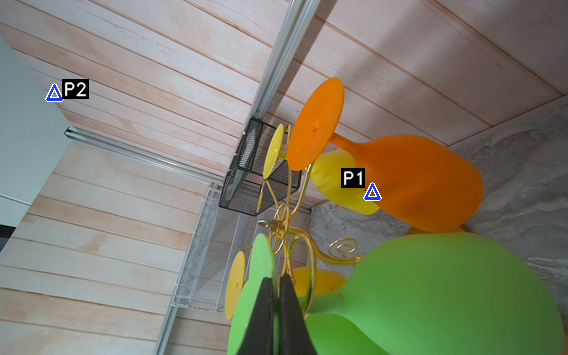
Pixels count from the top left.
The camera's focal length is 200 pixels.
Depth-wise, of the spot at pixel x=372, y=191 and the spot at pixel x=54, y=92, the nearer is the spot at pixel x=372, y=191.
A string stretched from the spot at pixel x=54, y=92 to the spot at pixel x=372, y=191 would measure 82.3cm.
